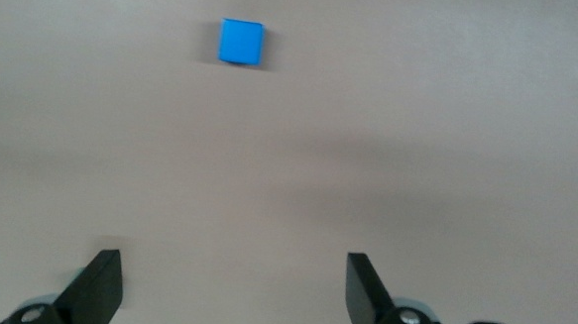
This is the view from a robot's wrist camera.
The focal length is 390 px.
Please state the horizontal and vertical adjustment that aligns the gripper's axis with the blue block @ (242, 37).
1.1 cm to the left and 12.6 cm up.

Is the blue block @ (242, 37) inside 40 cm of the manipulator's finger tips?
Yes.

